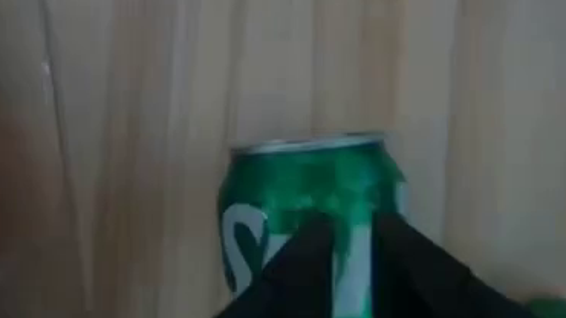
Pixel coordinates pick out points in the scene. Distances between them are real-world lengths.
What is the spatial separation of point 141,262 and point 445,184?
0.13 meters

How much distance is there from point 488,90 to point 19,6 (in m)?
0.19

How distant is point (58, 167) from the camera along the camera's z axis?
0.20 meters

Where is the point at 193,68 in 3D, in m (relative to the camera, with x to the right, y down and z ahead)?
(-0.036, -0.037, 0.200)

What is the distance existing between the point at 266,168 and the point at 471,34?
11.4 cm

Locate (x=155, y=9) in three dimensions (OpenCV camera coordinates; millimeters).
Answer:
(-51, -60, 198)

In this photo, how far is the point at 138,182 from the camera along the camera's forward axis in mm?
203

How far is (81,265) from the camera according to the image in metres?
0.20

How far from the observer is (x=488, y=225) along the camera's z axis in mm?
207

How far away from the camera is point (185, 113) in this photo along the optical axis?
0.20 m

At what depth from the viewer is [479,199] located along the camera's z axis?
0.21 meters

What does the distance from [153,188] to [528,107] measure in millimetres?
159

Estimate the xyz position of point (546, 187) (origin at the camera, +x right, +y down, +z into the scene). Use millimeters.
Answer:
(111, 12, 206)

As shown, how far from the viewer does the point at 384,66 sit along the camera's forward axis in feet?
0.66

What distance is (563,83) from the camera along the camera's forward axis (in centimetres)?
20.4

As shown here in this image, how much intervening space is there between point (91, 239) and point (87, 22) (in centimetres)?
8.8

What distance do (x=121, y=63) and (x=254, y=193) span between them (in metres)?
0.09

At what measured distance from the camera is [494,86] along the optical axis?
0.667 feet
